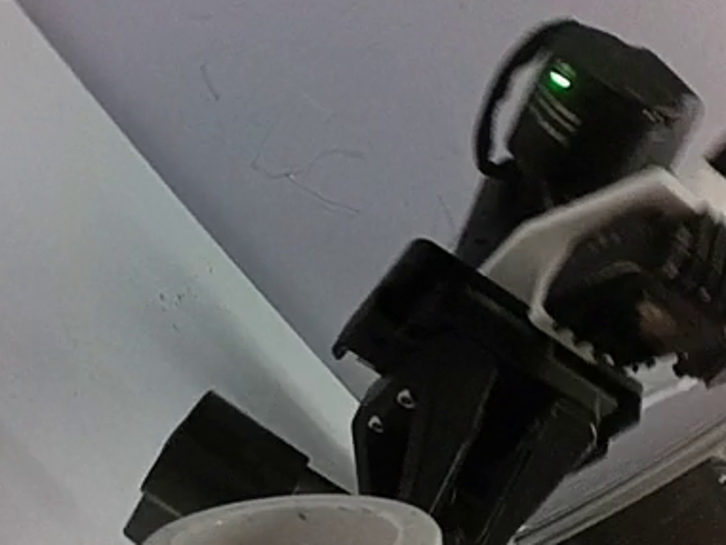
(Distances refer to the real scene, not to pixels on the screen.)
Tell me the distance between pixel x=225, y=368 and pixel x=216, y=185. They're about 9.3 inches apart.
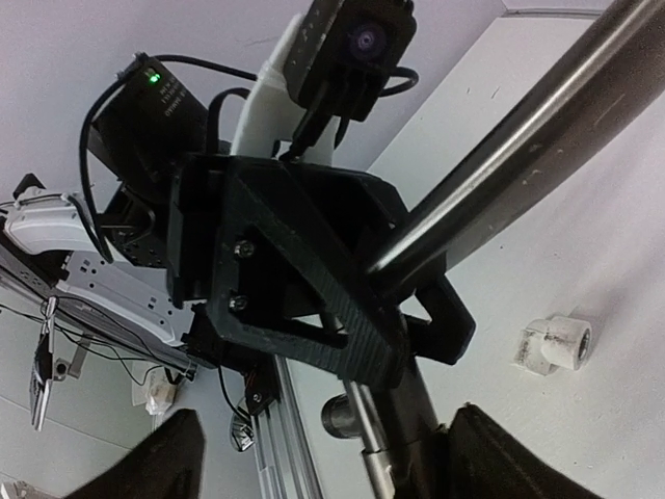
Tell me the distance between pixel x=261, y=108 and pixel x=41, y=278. They're about 14.8 inches apart.
